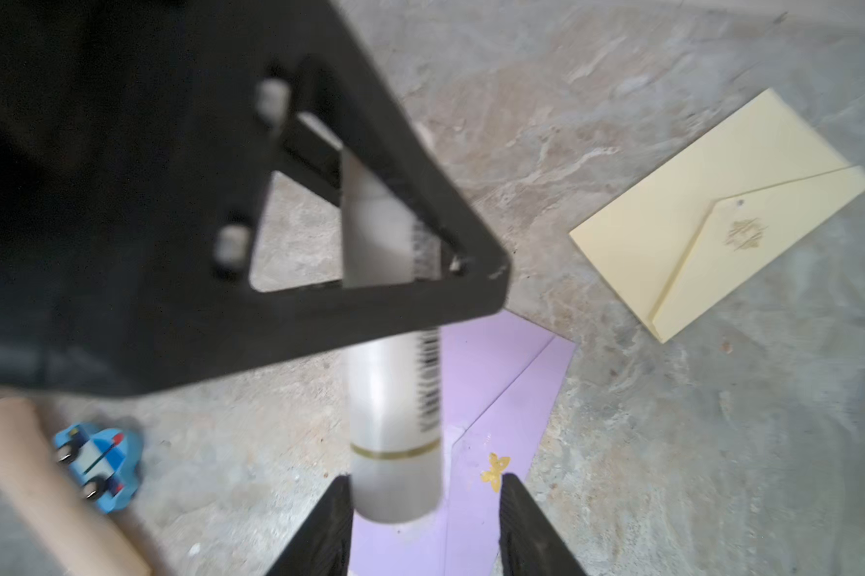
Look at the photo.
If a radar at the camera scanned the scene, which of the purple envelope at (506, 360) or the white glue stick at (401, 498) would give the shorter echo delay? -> the white glue stick
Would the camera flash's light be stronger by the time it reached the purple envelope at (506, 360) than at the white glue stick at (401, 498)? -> no
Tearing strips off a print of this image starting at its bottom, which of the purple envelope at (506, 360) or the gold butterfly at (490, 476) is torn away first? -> the gold butterfly
